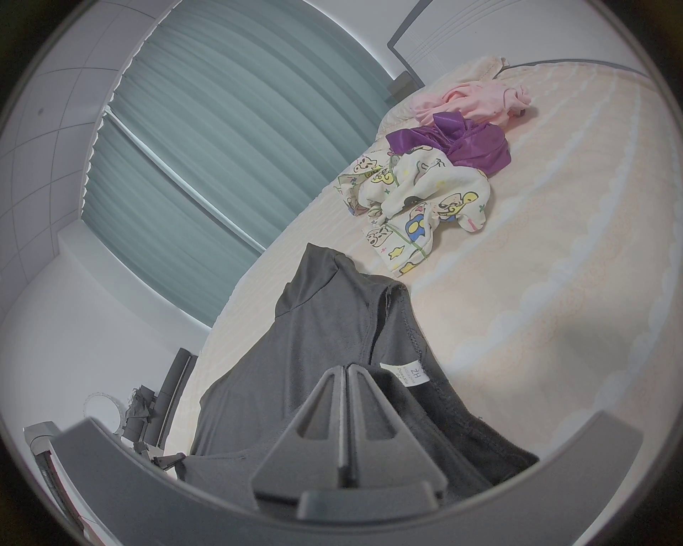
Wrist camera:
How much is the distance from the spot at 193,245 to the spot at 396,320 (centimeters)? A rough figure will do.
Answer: 207
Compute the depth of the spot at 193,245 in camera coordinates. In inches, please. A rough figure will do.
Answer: 60
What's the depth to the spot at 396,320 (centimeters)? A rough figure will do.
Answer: 16
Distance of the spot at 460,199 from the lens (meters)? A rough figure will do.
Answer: 0.15
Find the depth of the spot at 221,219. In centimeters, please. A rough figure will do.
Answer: 144
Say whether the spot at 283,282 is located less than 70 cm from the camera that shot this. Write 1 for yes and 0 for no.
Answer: 1
